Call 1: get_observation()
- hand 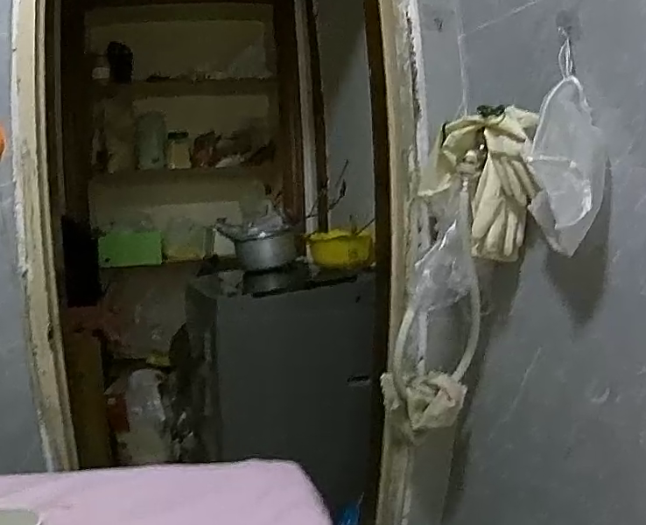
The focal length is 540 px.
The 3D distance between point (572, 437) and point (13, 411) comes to 99 centimetres.
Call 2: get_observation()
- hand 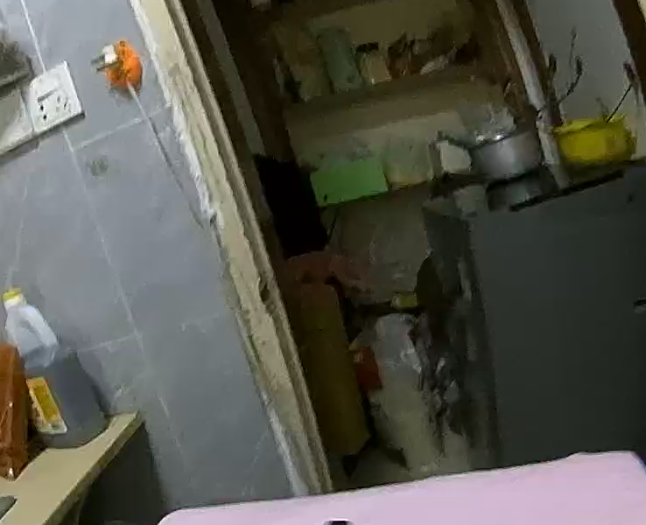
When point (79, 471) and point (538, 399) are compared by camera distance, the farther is point (538, 399).
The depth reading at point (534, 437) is 111 centimetres.
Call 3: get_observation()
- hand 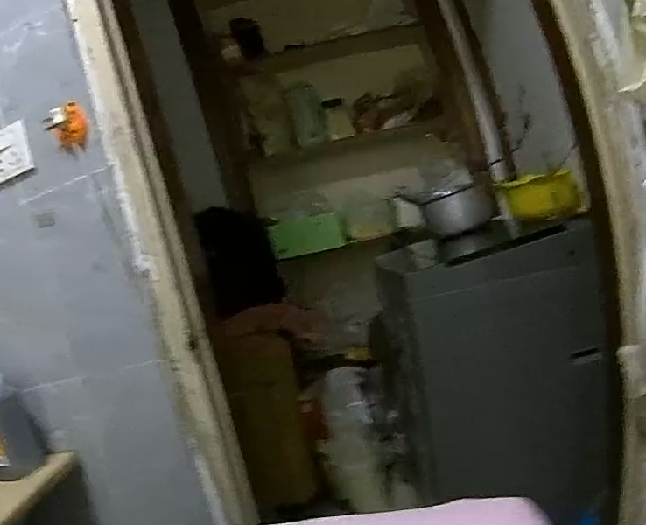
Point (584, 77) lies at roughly 72 centimetres from the camera.
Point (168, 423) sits 77 centimetres from the camera.
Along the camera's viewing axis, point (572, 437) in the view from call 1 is 76 centimetres out.
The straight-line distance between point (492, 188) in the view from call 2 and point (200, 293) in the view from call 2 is 91 centimetres.
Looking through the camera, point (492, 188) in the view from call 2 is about 137 centimetres away.
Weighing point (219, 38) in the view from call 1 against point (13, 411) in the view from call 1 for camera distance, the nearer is point (13, 411) in the view from call 1.
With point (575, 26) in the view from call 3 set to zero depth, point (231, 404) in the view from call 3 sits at 15 centimetres.
